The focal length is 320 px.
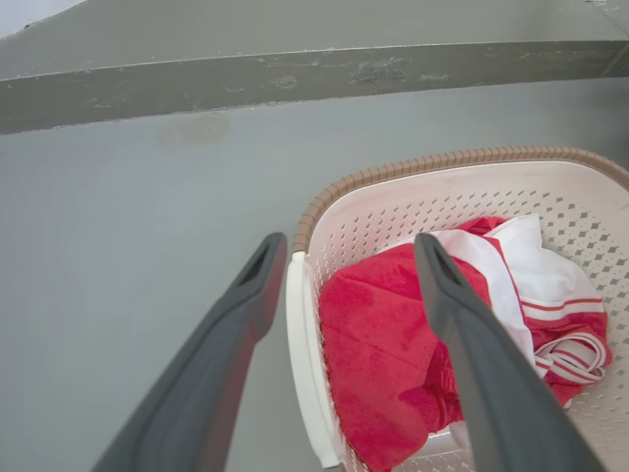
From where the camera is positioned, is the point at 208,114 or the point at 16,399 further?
the point at 208,114

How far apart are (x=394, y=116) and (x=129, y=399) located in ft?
1.500

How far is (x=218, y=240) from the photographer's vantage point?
1.212 ft

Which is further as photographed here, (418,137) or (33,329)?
(418,137)

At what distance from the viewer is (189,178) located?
0.406 meters

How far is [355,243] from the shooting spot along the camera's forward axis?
0.281 meters

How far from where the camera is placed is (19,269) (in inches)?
13.98

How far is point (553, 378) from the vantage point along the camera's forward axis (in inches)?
10.47

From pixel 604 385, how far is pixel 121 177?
55.4 centimetres

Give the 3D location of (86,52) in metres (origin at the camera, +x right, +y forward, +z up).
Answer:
(-0.284, 0.401, 0.229)

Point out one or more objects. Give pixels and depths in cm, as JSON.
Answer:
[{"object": "raised grey step", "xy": [314, 73], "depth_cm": 43.0}]

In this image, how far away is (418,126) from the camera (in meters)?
0.447

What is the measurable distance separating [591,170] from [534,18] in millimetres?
385

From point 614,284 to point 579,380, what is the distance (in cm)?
9.0

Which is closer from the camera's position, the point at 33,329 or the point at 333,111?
the point at 33,329

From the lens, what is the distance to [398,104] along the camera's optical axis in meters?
0.467

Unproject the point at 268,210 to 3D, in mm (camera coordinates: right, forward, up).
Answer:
(-54, 386, 30)

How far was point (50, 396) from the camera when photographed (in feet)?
0.987
